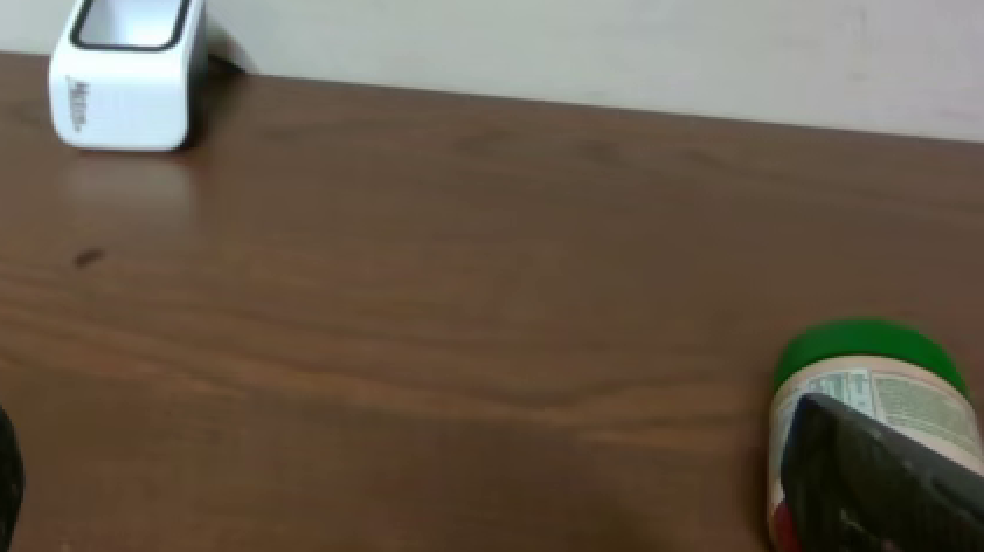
1. Please report the left/right offset of the green-lidded jar from the gripper. (in cm)
Right by 17.0 cm
2. camera to the green-lidded jar distance pls
(in cm)
27.0 cm
